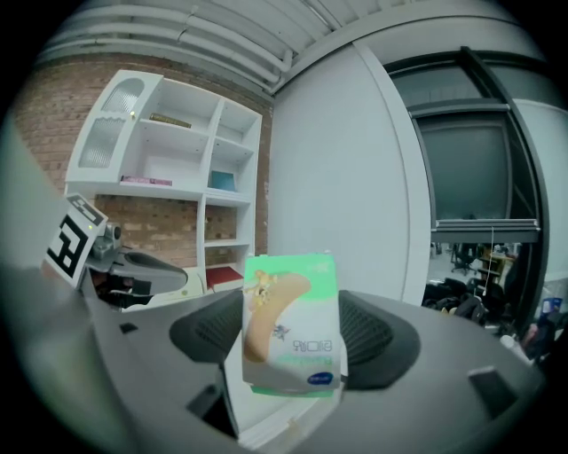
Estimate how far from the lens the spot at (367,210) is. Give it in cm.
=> 61.4
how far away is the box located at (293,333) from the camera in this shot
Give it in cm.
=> 7.3
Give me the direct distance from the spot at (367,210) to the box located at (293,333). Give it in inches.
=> 27.0
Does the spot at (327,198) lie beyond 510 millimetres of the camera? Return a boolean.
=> True
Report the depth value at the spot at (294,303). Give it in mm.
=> 82
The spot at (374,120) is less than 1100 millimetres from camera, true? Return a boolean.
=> True
